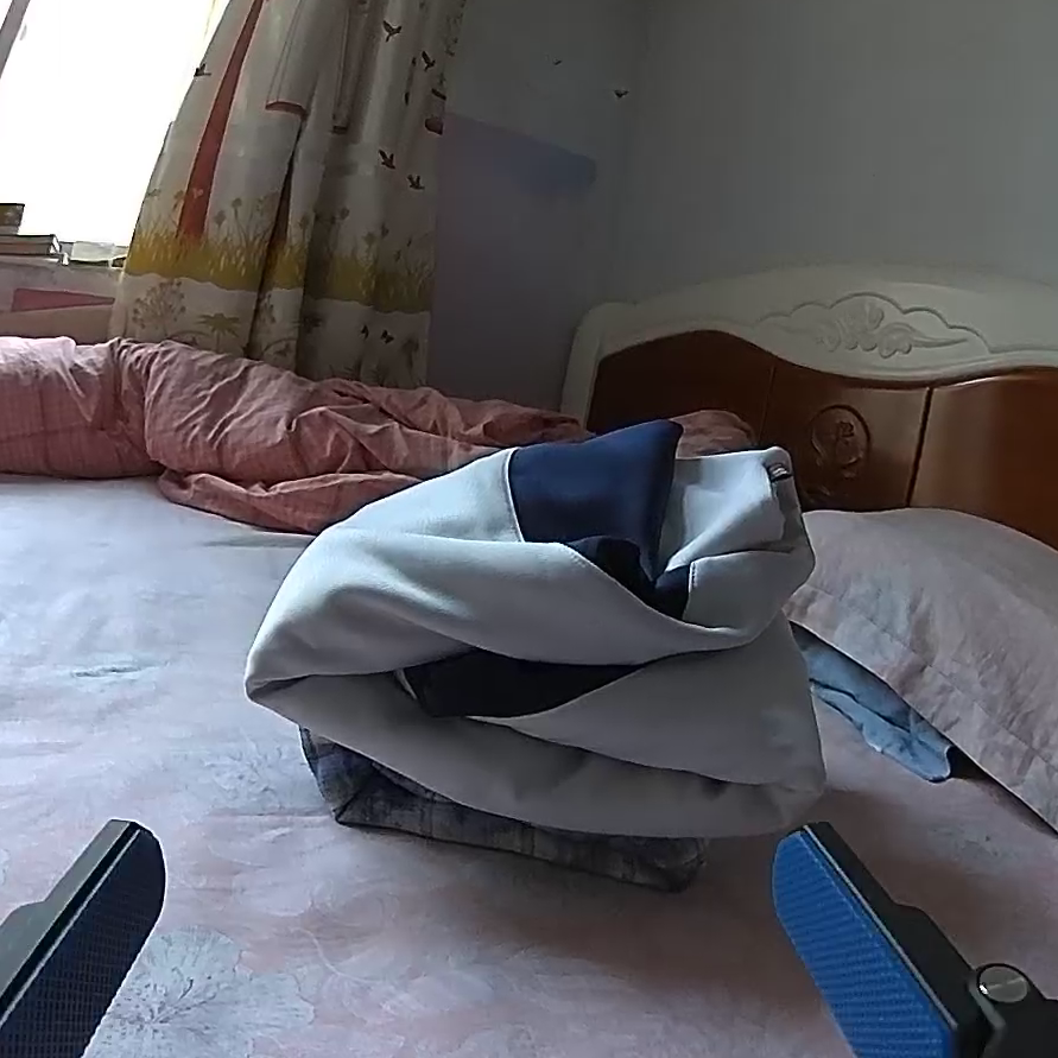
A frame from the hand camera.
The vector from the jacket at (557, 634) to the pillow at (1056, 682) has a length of 37.0 centimetres.
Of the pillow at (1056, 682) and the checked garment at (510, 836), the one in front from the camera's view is the checked garment.
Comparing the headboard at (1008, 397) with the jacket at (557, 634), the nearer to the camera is the jacket.
